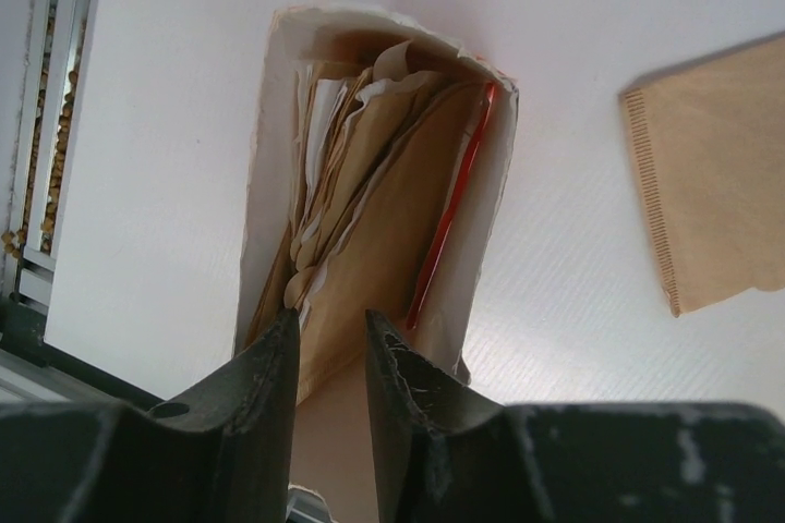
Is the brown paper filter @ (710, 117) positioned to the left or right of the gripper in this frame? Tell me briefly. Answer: Easy: right.
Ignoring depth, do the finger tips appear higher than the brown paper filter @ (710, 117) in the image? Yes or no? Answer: No.
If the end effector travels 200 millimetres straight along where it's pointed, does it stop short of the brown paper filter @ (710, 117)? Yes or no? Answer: No.
